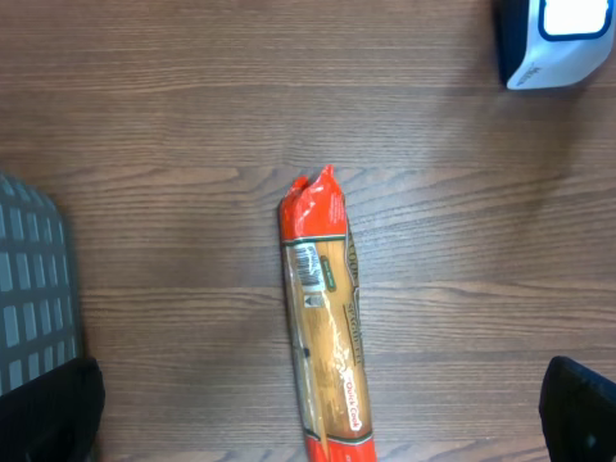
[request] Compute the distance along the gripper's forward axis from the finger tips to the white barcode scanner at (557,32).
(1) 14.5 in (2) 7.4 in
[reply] 1
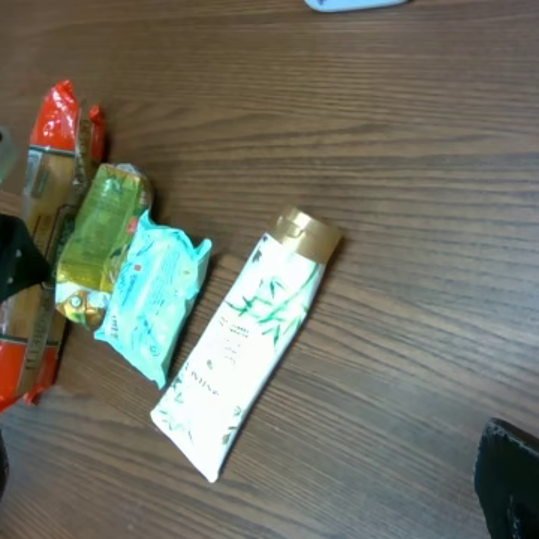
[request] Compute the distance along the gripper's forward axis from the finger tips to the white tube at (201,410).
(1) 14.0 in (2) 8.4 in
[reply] 2
